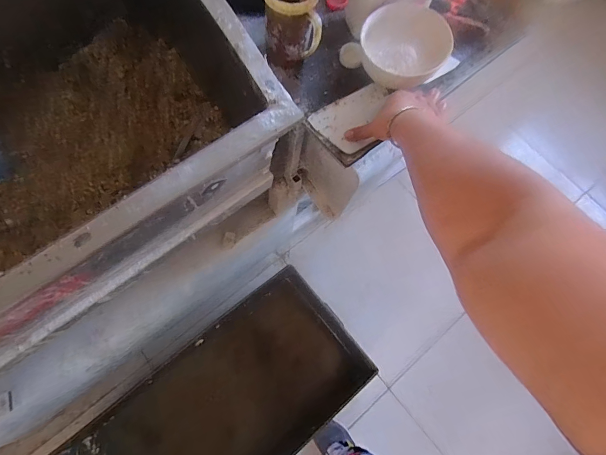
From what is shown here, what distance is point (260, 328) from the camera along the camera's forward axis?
1.263 metres

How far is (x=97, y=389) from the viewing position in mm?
1133

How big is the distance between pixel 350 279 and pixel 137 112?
0.930 meters

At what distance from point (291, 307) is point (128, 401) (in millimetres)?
602

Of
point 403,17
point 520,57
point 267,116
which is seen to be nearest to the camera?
point 267,116

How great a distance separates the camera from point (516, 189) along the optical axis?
314mm

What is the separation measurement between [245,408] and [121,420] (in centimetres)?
40.0

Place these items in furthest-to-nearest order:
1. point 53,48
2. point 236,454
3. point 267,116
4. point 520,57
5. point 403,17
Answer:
point 520,57 > point 236,454 > point 53,48 > point 403,17 > point 267,116

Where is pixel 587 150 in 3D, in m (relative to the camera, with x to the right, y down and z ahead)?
(1.449, -0.398, 1.879)

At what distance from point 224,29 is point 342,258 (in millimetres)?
1010

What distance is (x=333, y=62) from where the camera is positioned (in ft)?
2.102

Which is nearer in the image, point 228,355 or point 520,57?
point 228,355

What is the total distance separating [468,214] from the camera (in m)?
0.325

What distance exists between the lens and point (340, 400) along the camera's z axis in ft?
4.062

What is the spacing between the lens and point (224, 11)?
1.272ft

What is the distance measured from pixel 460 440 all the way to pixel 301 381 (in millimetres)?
529

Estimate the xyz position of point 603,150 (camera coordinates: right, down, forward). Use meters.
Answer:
(1.497, -0.388, 1.841)

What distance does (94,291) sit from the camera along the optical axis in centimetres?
53.4

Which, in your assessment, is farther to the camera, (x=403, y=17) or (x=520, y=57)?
(x=520, y=57)

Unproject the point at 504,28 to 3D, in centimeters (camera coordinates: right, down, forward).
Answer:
(114.0, -113.6, 204.3)

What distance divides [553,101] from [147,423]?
246.7cm

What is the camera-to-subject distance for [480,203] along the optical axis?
322 millimetres
